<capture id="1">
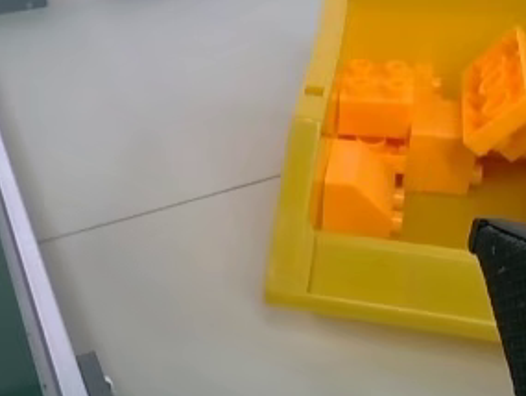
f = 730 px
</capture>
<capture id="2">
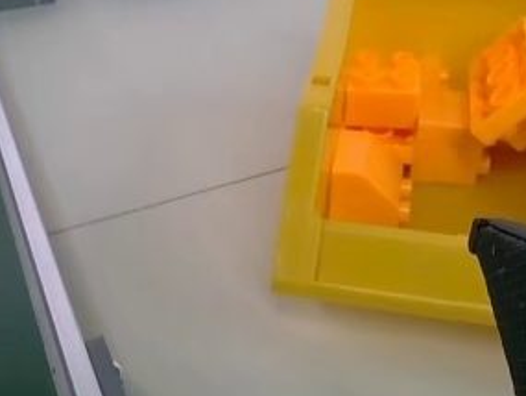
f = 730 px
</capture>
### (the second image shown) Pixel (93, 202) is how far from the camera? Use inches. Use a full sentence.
Pixel (93, 202) is at a depth of 13.3 inches.

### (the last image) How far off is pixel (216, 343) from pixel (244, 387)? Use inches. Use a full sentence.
The estimated distance from pixel (216, 343) to pixel (244, 387) is 0.9 inches.

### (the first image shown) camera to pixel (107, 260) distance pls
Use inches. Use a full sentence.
From the look of it, pixel (107, 260) is 12.1 inches from the camera.

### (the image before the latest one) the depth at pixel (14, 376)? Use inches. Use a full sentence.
Pixel (14, 376) has a depth from the camera of 6.8 inches.

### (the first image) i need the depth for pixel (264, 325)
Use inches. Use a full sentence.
The image puts pixel (264, 325) at a depth of 11.0 inches.

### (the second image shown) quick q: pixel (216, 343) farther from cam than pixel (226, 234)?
No

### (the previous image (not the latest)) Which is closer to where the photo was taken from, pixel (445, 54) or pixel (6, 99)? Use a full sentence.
Weighing pixel (445, 54) against pixel (6, 99) for camera distance, the nearer is pixel (445, 54).

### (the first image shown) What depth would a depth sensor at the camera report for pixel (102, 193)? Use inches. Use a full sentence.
Pixel (102, 193) is at a depth of 13.5 inches.

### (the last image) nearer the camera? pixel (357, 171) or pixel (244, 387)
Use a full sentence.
Of pixel (357, 171) and pixel (244, 387), the one in front from the camera's view is pixel (244, 387).

